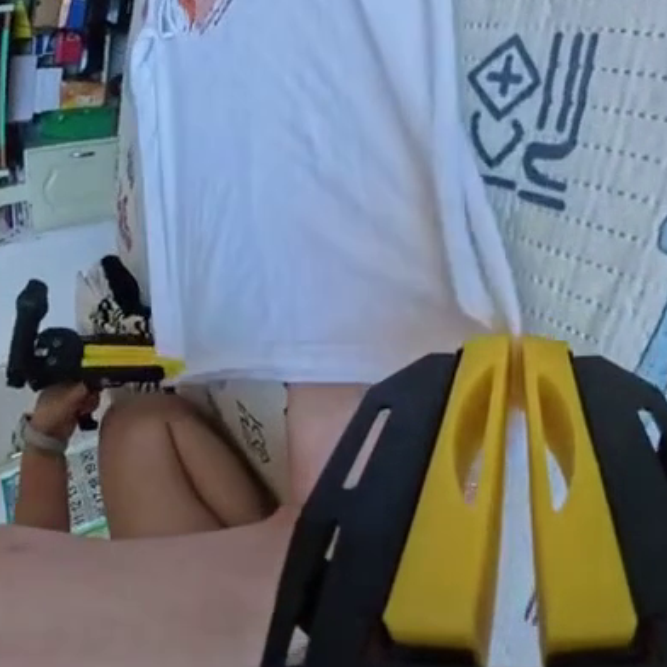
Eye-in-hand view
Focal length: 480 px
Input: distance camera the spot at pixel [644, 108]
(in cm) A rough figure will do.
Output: It's about 11 cm away.
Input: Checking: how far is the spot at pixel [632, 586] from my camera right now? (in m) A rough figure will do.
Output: It's roughly 0.05 m from the lens.
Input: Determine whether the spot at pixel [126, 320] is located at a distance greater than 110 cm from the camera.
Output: no
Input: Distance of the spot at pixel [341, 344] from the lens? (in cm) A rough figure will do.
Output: I'd say 29 cm.
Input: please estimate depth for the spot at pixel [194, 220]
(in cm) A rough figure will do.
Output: The depth is 47 cm.
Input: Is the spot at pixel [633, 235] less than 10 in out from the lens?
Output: yes
